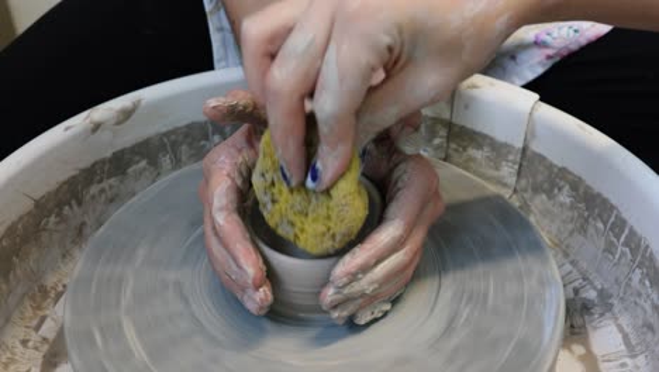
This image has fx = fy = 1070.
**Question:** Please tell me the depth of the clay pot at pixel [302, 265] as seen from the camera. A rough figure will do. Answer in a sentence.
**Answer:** The clay pot at pixel [302, 265] sits about 0.65 meters away.

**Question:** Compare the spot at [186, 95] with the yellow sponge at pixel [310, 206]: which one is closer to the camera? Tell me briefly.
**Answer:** Looks like the yellow sponge at pixel [310, 206].

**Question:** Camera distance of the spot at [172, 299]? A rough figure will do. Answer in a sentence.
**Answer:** I'd say 0.69 meters.

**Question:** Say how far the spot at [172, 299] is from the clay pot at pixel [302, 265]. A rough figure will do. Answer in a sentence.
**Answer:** I get 0.09 meters.

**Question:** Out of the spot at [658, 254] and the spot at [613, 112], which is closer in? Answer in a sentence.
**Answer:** That's the spot at [658, 254].

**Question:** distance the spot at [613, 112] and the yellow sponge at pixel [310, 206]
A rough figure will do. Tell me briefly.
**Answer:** Straight line: 0.32 meters.

